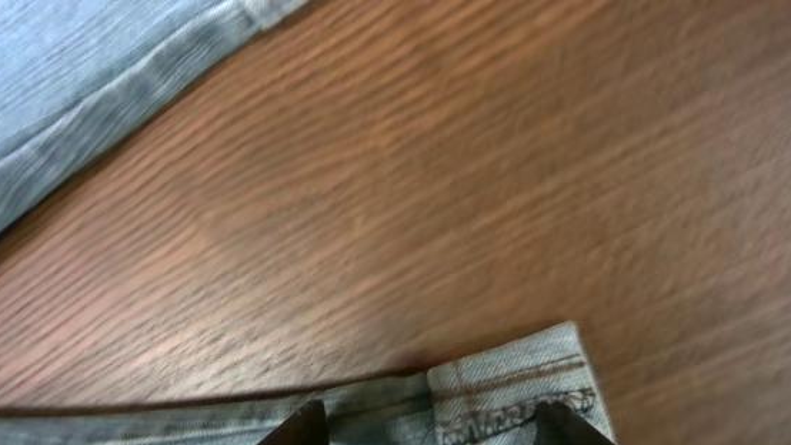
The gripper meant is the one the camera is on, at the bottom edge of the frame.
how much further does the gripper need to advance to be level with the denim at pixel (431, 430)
0.010 metres

